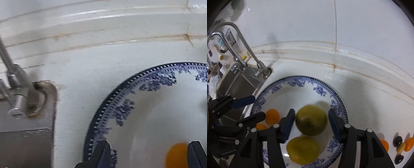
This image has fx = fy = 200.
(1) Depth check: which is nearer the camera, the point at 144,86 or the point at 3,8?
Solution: the point at 144,86
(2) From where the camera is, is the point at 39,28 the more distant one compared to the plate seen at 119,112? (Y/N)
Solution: Y
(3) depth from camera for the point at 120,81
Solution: about 23.1cm
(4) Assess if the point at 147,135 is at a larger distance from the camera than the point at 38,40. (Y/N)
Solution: N
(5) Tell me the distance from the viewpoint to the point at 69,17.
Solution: about 25.2cm
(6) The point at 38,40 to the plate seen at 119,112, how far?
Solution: about 16.1cm
